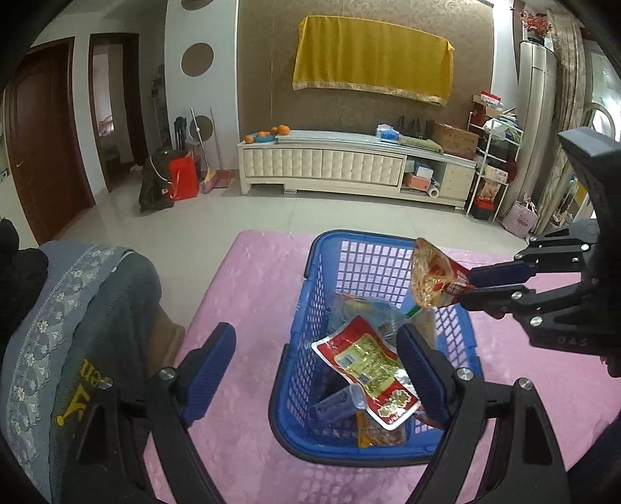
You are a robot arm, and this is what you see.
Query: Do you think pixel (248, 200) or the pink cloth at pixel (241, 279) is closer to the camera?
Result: pink cloth at pixel (241, 279)
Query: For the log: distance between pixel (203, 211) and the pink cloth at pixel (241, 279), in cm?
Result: 108.8
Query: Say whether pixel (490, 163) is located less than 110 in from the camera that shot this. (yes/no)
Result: yes
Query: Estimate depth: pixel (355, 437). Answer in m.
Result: 0.204
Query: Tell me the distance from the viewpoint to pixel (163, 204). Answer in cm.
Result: 131.8
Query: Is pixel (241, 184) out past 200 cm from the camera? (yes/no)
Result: no
